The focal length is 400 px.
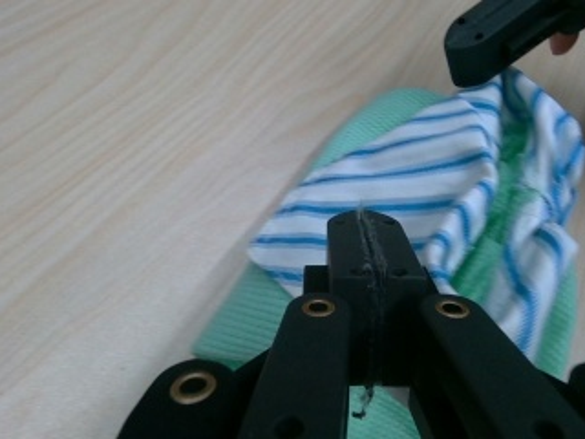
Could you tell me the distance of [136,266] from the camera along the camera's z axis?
0.171 meters

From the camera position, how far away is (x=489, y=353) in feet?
0.191

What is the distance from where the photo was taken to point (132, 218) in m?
0.181

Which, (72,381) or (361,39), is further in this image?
(361,39)

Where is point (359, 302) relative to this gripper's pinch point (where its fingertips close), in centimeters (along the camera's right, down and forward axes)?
(-0.6, 0.9, -3.4)

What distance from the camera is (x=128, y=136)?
0.204 metres

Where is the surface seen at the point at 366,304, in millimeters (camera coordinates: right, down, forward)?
(15, 17, 78)

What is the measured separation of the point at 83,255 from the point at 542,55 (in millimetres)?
329

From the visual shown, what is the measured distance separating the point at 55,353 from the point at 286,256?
91 millimetres

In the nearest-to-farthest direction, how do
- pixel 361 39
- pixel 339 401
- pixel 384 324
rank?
1. pixel 339 401
2. pixel 384 324
3. pixel 361 39

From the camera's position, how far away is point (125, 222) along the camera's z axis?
0.592 ft

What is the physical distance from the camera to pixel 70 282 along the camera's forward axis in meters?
0.165

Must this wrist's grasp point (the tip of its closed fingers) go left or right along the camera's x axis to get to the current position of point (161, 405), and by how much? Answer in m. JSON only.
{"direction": "left", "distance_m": 0.037}

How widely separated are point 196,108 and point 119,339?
0.123 metres

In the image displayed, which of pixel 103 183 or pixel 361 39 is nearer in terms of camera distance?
pixel 103 183

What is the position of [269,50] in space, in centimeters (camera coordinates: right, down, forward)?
(-1.4, -10.6, 25.0)

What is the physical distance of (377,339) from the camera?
0.255 feet

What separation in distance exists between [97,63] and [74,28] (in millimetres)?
33

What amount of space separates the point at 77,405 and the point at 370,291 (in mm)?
122

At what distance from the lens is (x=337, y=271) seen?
0.082 metres

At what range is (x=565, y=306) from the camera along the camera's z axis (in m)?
0.177

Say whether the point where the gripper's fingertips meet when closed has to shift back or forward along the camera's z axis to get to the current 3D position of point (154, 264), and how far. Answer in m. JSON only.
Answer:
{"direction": "forward", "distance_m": 0.060}

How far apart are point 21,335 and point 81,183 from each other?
0.224ft

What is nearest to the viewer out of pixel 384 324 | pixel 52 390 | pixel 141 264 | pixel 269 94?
pixel 384 324

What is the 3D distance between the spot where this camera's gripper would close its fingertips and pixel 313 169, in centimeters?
9.7

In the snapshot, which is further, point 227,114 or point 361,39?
point 361,39

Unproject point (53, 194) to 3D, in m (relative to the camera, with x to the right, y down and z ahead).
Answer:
(-0.105, -0.011, 0.184)
